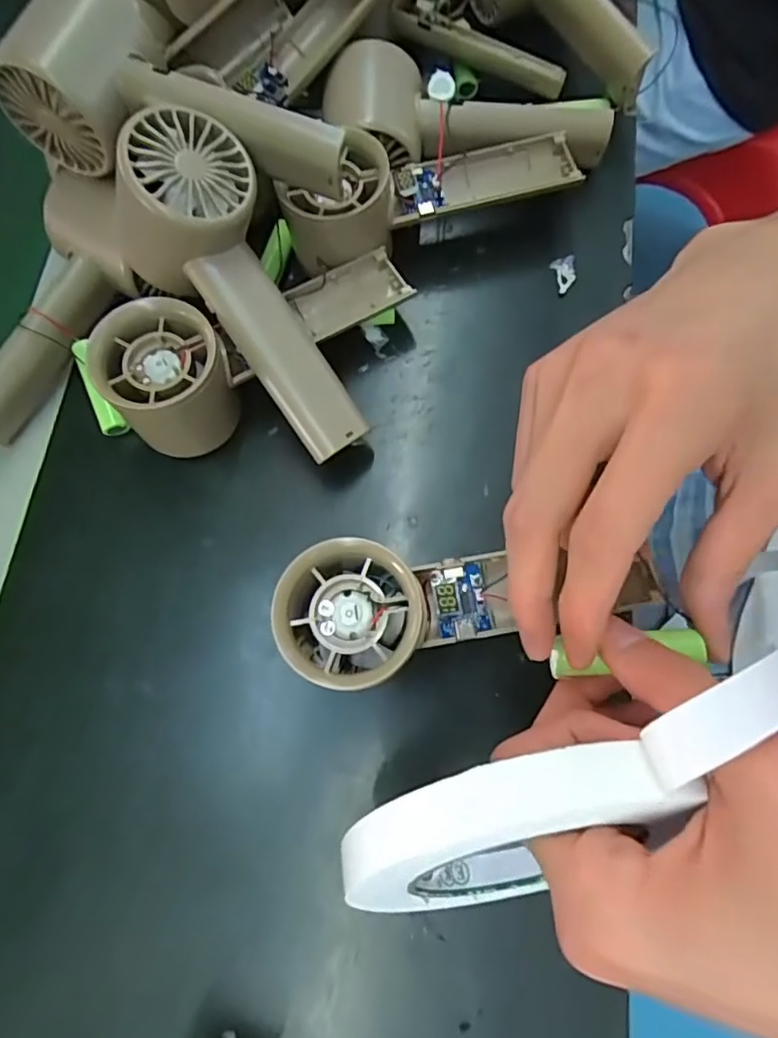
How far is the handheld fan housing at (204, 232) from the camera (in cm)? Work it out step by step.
Endpoints: (164, 104), (318, 463)
True span ≈ 18.1 cm
Span in pixels = √((318 − 164)² + (463 − 104)²) = 391 px
Focal length ≈ 570 px
Depth = focal length × true span ÷ span in pixels = 570 × 18.1 ÷ 391 = 26.4 cm
